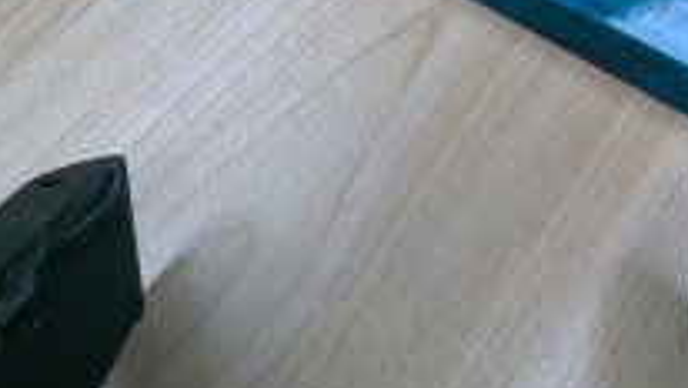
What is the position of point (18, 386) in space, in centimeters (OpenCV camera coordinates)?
(-3.0, 1.8, 6.6)

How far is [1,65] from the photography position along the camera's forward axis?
122 mm

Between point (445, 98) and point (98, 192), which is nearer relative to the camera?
point (98, 192)

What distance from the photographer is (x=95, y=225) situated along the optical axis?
0.081 m

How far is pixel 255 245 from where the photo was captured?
0.350 feet

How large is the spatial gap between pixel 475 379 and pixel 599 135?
0.146ft

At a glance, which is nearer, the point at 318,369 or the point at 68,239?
the point at 68,239

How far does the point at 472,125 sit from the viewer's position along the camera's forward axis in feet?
0.379

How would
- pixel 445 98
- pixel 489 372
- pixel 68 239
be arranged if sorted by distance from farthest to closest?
1. pixel 445 98
2. pixel 489 372
3. pixel 68 239

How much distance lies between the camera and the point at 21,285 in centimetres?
6.8

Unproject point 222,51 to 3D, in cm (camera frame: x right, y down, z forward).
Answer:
(-2.0, -2.4, 12.3)

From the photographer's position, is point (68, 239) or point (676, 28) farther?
point (676, 28)

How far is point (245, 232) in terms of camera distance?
0.353 feet

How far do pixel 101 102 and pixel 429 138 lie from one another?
0.053 m

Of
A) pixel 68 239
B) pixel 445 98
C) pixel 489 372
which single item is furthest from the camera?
pixel 445 98

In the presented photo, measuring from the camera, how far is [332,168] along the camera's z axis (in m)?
0.112

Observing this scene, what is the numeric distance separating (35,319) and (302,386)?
3.9cm

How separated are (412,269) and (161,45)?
0.188ft

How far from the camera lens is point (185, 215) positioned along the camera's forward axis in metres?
0.109

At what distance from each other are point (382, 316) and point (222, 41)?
55mm

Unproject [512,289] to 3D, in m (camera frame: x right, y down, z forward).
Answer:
(0.024, 0.014, 0.103)

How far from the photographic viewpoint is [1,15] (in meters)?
0.127
